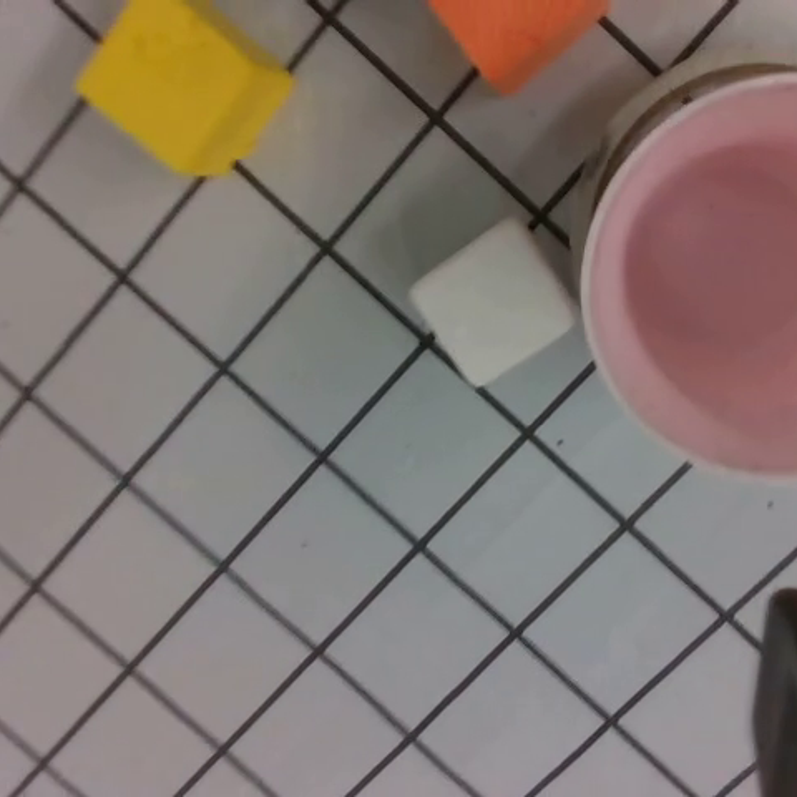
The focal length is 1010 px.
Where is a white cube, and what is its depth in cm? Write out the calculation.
Position in the image: (492, 299)
Edges: (440, 340), (550, 266)
Span in the image = sqrt((550 - 440)^2 + (340 - 266)^2) = 133 px
True span ≈ 3.5 cm
Distance = focal length * true span / span in the image = 1010 * 3.5 / 133 = 26.6 cm
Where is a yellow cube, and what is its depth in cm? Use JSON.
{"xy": [186, 80], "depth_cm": 25.7}
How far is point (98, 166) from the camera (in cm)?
30.1
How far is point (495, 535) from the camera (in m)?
0.303
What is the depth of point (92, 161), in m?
0.301
